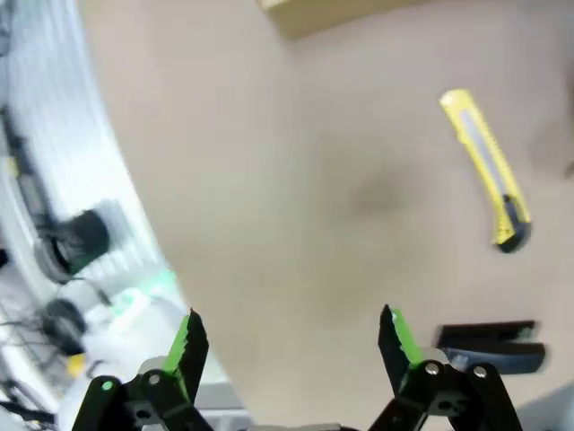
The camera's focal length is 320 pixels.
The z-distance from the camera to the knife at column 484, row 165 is 219 millimetres.
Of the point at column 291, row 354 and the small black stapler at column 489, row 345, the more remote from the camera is the point at column 291, row 354.
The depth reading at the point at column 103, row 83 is 239 millimetres.
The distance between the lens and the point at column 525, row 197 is 223 millimetres.
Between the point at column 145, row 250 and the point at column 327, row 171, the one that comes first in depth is the point at column 327, row 171.
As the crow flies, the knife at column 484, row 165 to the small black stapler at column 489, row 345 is 161 millimetres.
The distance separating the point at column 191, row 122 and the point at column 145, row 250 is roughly 287 millimetres.
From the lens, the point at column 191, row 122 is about 242 millimetres away.
